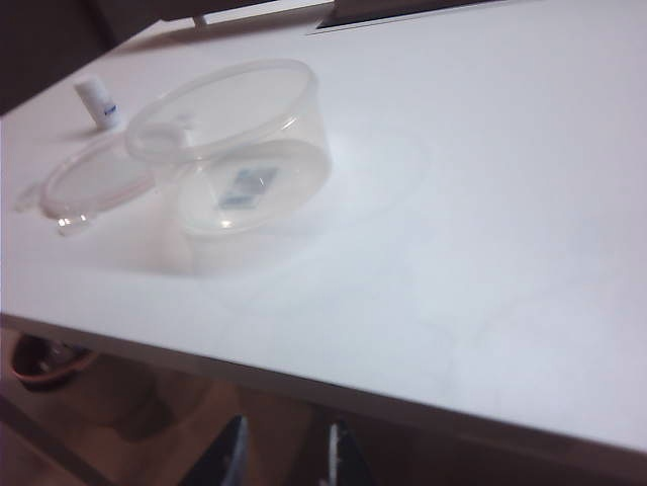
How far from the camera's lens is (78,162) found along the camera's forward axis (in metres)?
0.529

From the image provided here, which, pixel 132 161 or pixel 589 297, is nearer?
pixel 589 297

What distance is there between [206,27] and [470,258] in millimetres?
818

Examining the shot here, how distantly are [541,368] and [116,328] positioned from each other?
25.1 cm

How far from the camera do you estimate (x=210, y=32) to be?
855mm

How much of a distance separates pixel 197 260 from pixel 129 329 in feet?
0.216

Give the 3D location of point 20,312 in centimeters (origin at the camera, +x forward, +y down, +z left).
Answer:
(34.2, 5.2, 22.8)

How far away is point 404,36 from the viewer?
1.884 ft

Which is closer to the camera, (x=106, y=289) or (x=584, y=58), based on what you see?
(x=106, y=289)

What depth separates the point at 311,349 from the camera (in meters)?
0.247

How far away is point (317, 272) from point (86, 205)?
0.272 metres

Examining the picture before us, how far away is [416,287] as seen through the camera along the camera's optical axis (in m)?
0.263

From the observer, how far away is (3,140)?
684 mm

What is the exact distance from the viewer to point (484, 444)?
0.670ft

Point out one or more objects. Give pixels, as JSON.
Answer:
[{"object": "clear round plastic box", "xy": [244, 186]}]

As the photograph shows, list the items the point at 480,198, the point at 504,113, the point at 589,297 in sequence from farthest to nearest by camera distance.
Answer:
the point at 504,113 > the point at 480,198 > the point at 589,297

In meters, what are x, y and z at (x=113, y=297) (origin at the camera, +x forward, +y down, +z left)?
(0.327, 0.039, 0.153)

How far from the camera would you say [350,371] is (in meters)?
0.232
